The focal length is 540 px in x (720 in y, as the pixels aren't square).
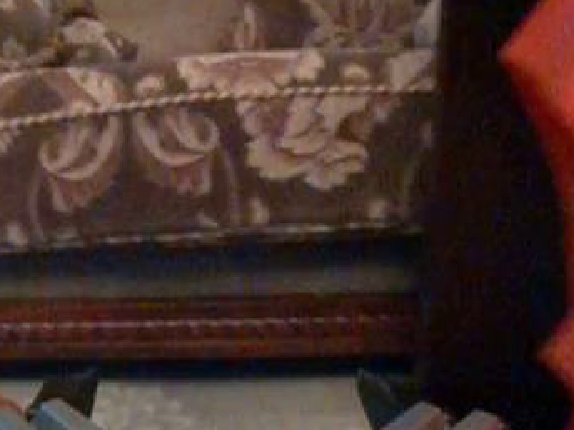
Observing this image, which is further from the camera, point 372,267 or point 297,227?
point 372,267

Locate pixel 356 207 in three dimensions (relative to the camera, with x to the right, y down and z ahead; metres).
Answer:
(0.102, -0.009, 0.866)

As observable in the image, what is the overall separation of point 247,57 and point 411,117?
10.42 inches

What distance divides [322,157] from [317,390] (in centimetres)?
37.6

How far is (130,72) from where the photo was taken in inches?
34.16

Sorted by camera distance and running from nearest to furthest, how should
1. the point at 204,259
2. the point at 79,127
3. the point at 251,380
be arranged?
the point at 79,127, the point at 204,259, the point at 251,380

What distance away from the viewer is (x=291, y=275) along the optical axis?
38.56 inches

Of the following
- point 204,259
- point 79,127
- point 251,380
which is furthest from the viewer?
point 251,380

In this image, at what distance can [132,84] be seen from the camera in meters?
0.847

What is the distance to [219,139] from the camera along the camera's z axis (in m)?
0.841

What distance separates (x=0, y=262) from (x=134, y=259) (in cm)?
24.6

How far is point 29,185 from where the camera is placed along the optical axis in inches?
32.13

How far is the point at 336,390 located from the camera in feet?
3.482

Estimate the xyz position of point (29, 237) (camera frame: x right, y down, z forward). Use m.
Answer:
(-0.417, 0.028, 0.827)

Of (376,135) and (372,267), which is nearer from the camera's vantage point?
(376,135)

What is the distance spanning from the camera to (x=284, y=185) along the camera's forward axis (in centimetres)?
85.3

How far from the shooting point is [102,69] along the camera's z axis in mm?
867

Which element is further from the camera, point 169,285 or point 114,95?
point 169,285

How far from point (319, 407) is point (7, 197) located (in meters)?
0.615

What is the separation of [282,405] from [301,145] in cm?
38.3

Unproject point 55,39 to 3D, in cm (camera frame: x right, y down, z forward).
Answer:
(-51.5, -29.6, 114.5)

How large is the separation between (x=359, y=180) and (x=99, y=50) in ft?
2.690

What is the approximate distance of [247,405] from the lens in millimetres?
1014
